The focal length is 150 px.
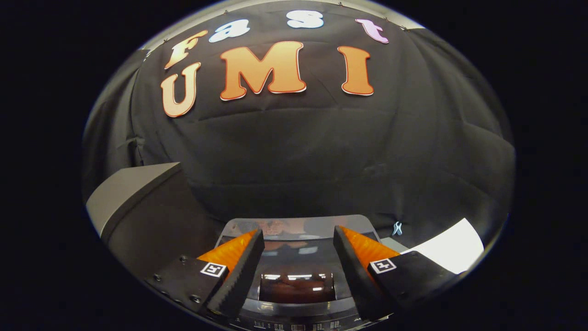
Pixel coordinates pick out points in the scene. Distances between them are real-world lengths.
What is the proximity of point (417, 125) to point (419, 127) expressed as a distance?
0.024 metres

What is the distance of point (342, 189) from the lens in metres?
0.785

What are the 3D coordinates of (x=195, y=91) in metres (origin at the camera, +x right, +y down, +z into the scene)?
(-0.505, -0.428, 0.492)

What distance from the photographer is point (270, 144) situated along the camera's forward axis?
0.647 metres

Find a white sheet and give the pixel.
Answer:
(452, 250)

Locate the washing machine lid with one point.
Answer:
(298, 257)

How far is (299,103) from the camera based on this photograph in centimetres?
57.1

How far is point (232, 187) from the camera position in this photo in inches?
29.48

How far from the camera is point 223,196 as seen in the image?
30.55 inches

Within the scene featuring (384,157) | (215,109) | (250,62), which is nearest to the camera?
(250,62)

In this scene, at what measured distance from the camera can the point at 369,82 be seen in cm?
52.5

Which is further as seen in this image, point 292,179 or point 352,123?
point 292,179

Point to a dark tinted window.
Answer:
(296, 287)

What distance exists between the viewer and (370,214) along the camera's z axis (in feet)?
3.017

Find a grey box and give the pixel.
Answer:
(133, 193)

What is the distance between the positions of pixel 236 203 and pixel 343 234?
0.808 metres

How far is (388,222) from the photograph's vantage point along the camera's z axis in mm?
1005

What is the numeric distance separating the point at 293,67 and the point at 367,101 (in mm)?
380

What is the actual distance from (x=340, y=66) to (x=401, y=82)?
374mm

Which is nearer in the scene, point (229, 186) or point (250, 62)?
point (250, 62)

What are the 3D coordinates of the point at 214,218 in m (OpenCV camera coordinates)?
(-0.598, 0.418, 0.879)
